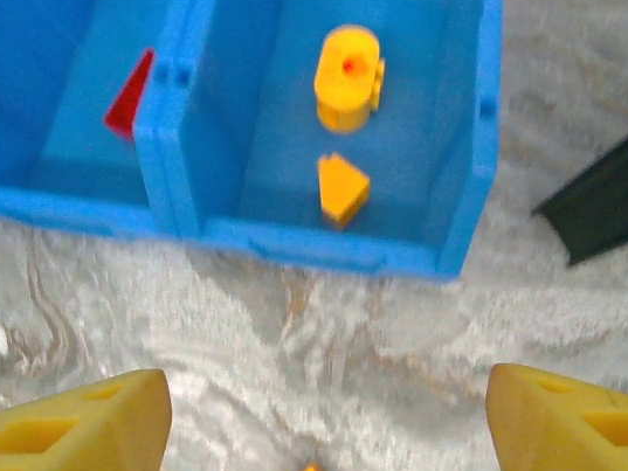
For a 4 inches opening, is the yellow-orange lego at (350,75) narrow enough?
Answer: Yes.
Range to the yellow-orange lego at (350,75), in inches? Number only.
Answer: 11.7
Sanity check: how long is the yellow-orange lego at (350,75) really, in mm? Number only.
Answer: 72
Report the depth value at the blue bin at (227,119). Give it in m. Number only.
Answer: 0.267
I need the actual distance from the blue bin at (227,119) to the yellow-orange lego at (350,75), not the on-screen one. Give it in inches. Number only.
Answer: 3.5
